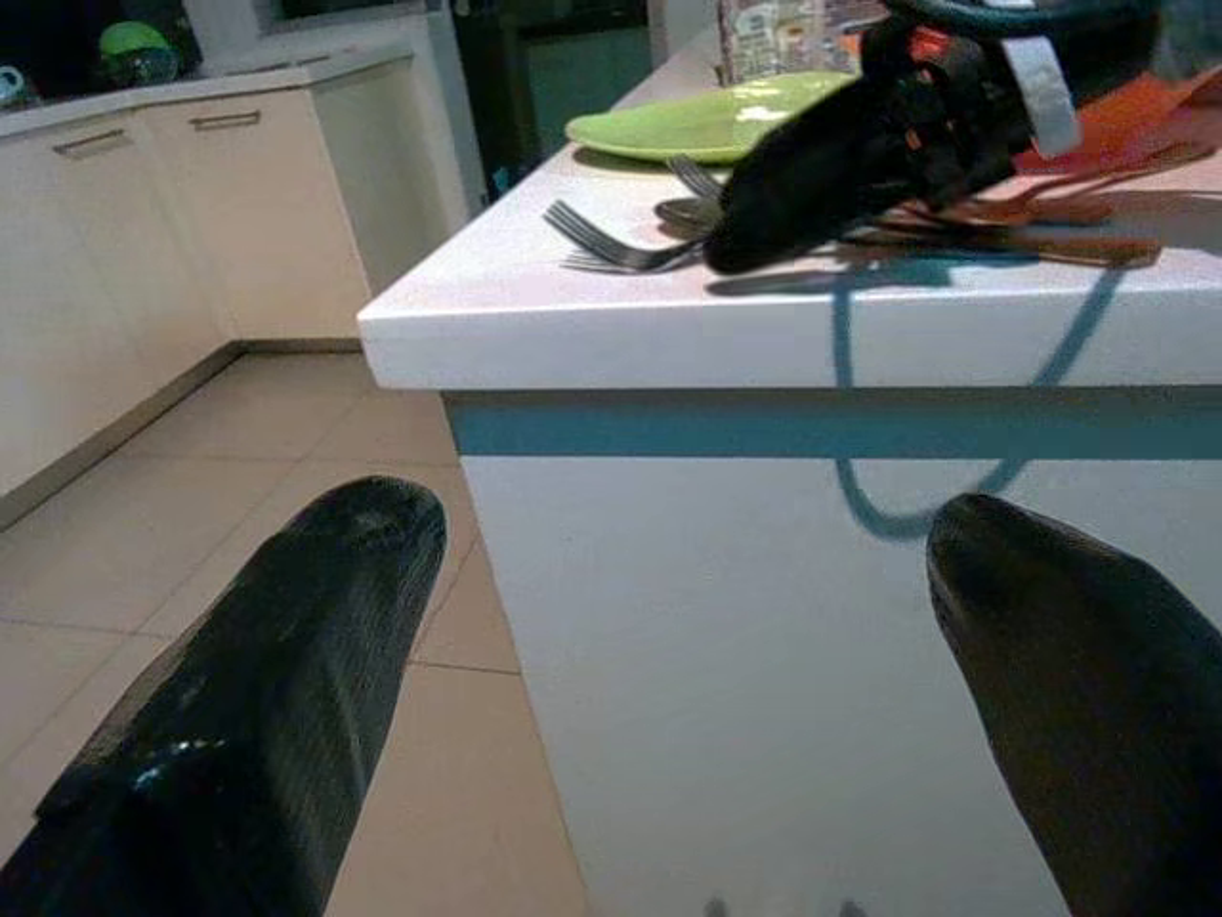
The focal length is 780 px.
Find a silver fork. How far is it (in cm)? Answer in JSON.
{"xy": [634, 258], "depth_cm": 30.9}
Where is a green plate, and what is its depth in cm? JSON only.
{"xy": [718, 125], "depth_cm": 56.3}
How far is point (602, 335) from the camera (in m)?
0.283
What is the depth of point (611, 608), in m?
0.389
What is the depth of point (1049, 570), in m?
0.080
